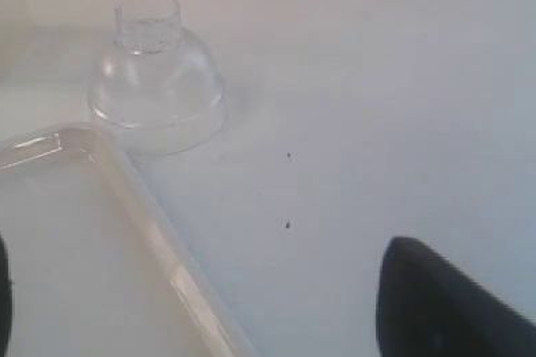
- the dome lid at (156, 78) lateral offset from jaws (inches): 0.6 left
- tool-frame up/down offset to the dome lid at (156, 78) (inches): 1.5 down
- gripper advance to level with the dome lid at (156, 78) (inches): 10.8
